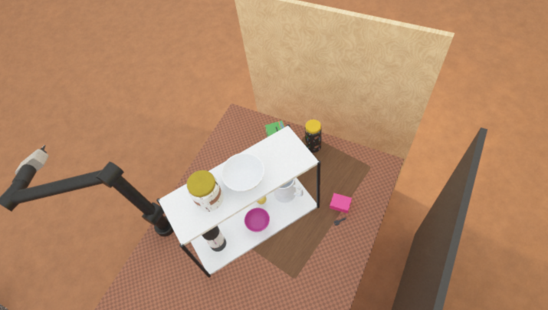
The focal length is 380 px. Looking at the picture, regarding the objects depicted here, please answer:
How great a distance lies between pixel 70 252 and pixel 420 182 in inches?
78.65

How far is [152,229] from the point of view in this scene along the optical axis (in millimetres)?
1407

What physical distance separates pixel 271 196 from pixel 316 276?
33.6 cm

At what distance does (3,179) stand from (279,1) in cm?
215.5

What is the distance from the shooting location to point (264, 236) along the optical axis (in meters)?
1.340

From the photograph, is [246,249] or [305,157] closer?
[305,157]

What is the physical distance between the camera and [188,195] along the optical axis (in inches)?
43.60

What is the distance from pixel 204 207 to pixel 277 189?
1.156ft

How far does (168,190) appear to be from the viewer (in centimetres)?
223.9

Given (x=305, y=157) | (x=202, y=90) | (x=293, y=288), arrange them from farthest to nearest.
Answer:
(x=202, y=90)
(x=293, y=288)
(x=305, y=157)

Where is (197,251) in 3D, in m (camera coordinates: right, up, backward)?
(-0.273, -0.343, -1.333)

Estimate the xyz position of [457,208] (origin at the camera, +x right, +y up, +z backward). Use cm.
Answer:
(52.3, -15.2, -107.8)

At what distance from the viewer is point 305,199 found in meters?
1.404

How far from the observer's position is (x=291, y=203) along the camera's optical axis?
1399 millimetres

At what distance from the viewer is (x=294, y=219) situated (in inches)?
53.69

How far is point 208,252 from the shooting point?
132.7cm

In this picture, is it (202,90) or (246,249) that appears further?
(202,90)

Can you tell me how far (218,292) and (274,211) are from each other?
345 millimetres

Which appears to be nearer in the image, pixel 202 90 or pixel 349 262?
pixel 349 262

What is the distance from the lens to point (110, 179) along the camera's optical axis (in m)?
1.108

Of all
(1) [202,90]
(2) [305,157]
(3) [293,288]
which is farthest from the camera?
(1) [202,90]

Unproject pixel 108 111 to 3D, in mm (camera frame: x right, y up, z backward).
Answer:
(-1158, 302, -2628)

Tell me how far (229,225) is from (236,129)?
444mm
